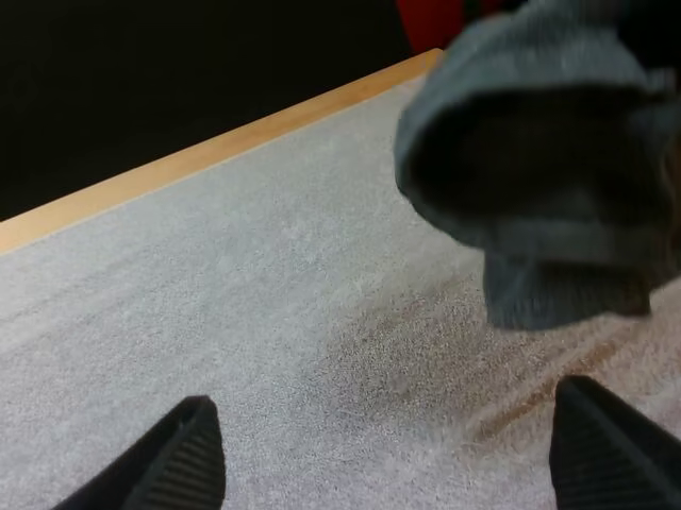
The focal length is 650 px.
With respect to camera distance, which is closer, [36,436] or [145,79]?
[36,436]

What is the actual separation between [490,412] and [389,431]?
0.071 m

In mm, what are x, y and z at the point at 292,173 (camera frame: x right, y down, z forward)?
(-65, -96, 670)

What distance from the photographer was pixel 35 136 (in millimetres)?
895

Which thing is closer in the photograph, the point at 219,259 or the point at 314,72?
the point at 219,259

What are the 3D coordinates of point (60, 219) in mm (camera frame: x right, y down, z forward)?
(-279, -44, 617)

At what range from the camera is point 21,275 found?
22.01 inches

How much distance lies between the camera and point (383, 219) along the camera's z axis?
2.011ft

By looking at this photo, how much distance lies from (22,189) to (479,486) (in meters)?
0.760

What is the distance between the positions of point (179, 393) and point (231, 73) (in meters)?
0.668

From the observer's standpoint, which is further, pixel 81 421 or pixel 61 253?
pixel 61 253

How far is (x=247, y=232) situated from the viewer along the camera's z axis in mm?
601

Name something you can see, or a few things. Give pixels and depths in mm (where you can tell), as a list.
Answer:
- crumpled towel [532,181]
- table [214,149]: 705 mm

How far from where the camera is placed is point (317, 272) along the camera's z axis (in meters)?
0.560

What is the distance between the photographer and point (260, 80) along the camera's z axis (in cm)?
103.6

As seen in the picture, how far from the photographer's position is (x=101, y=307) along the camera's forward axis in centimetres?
53.1

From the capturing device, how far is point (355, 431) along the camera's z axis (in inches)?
17.31

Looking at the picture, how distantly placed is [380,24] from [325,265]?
667 millimetres
